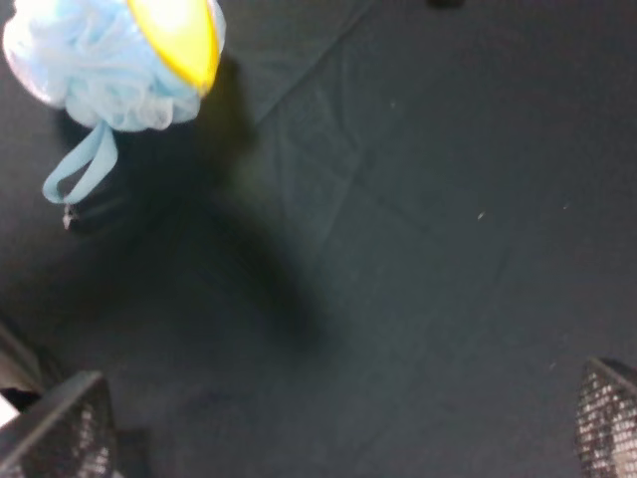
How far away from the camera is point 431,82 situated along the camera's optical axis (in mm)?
473

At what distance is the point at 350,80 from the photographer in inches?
18.45

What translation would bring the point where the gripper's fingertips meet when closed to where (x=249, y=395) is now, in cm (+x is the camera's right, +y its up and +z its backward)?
(-4.7, -6.7, -26.3)

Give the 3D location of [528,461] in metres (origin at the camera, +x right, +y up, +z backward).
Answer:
(0.132, -0.136, -0.376)

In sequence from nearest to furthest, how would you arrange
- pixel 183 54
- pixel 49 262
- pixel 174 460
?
1. pixel 183 54
2. pixel 174 460
3. pixel 49 262

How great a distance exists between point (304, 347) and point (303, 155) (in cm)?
14.1

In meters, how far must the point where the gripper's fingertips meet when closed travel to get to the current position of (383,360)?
0.279

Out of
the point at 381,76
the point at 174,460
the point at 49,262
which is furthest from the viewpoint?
the point at 381,76

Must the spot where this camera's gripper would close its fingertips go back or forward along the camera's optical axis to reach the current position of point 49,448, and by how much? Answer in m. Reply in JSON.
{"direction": "back", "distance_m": 0.027}

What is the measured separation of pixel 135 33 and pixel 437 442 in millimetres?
306

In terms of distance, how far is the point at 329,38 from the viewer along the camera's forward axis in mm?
481

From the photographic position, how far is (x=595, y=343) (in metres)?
0.406

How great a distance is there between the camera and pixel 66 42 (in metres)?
0.355

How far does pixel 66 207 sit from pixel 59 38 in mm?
119

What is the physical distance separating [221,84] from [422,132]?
0.158 m

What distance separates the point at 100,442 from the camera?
0.109 meters

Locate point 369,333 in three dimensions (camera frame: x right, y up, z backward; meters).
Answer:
(0.036, -0.060, -0.398)

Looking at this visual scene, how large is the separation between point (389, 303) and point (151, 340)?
15.9cm

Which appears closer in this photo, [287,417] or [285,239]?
[287,417]

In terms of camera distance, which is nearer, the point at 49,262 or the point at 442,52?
the point at 49,262

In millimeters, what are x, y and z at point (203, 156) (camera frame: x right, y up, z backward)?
(-82, 63, -439)

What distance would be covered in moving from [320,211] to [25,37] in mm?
213

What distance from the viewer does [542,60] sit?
48.8cm

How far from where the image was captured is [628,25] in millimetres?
508

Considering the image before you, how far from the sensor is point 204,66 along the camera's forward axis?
0.252 metres

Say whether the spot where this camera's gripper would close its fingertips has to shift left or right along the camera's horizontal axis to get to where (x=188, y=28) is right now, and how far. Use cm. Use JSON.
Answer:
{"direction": "left", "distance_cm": 5.7}

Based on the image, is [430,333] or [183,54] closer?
[183,54]
